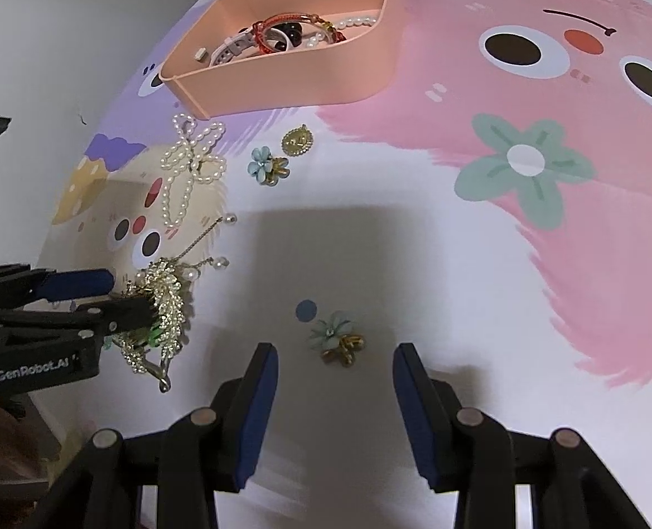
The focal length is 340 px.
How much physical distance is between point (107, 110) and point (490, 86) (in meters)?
0.93

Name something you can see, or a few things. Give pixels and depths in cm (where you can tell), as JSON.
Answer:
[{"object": "comb", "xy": [164, 308], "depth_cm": 18.5}, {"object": "pale flower earring", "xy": [336, 334], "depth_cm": 15.1}, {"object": "white wall", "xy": [27, 18]}, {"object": "gold pendant", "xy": [297, 139], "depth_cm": 19.5}]

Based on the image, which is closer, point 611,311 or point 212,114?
point 611,311

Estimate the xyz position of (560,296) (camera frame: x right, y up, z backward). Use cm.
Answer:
(10.2, -1.4, -12.3)

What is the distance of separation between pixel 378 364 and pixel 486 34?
0.24m

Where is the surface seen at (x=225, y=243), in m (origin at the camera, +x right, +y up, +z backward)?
(-0.058, 0.012, -0.190)

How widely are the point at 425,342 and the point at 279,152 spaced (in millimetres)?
140

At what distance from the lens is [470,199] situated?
0.15 meters

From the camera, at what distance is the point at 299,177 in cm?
18.9

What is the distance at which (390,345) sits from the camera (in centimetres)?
14.1

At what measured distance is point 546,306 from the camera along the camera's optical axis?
0.12m

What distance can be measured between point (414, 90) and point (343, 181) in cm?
7.8

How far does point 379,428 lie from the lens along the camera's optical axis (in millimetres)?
130

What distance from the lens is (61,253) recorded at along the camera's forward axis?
260 millimetres

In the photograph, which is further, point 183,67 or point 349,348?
point 183,67

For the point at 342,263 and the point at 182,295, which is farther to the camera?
the point at 182,295

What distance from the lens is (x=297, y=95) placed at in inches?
7.89

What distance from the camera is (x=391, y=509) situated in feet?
0.38
